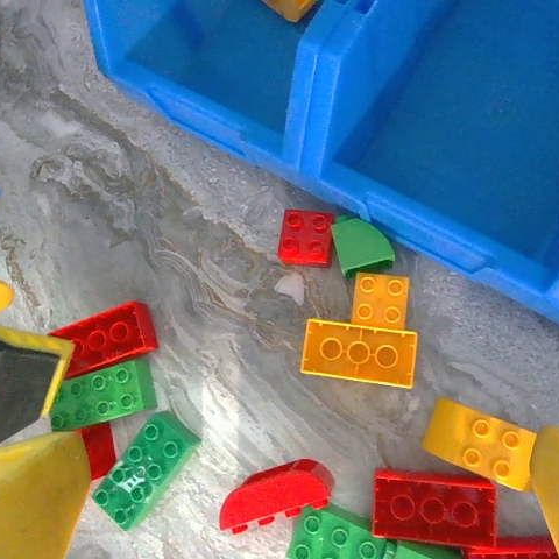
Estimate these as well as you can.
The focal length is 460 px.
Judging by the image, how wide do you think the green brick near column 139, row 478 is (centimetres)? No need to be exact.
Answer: 3 centimetres
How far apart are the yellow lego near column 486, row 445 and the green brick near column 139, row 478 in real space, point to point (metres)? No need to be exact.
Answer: 0.20 metres
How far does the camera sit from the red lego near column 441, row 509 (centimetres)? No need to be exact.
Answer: 24 centimetres
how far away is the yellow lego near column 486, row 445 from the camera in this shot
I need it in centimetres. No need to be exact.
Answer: 24 centimetres
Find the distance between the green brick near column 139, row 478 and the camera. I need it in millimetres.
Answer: 271 millimetres
